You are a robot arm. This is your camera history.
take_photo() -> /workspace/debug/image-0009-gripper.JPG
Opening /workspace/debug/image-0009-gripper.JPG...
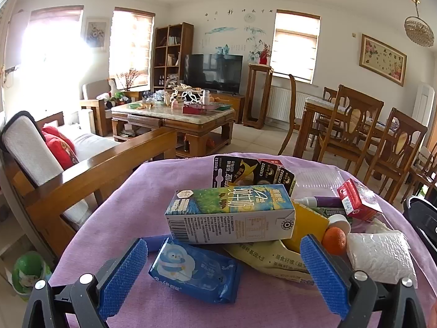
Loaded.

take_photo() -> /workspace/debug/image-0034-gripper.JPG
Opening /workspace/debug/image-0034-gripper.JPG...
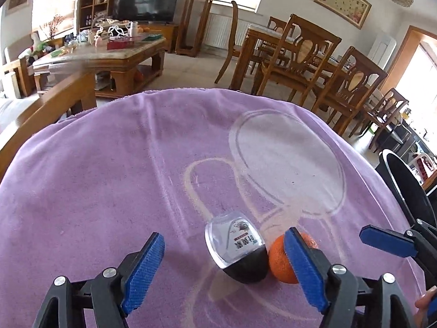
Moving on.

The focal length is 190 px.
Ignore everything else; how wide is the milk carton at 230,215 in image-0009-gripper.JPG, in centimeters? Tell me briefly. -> The breadth of the milk carton at 230,215 in image-0009-gripper.JPG is about 5.5 centimetres.
